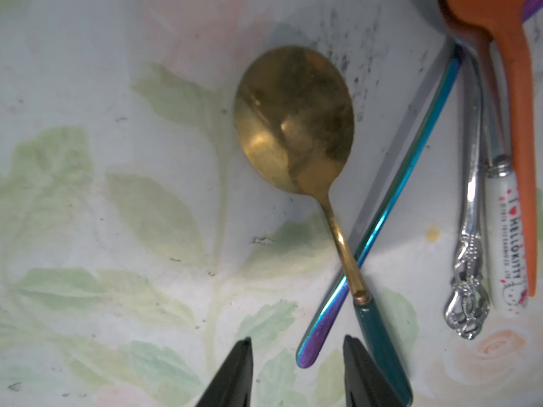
To drag a selection box from the center of the iridescent spoon handle at pixel (315,334) to the center of the teal-handled gold spoon at pixel (302,153) in top-origin pixel coordinates, would the y displacement be positive or negative?
A. positive
B. negative
-> B.
Counting pixel rows from the top of the image, which of the teal-handled gold spoon at pixel (302,153) or the iridescent spoon handle at pixel (315,334) has the lower row index?
A. the teal-handled gold spoon
B. the iridescent spoon handle
-> A.
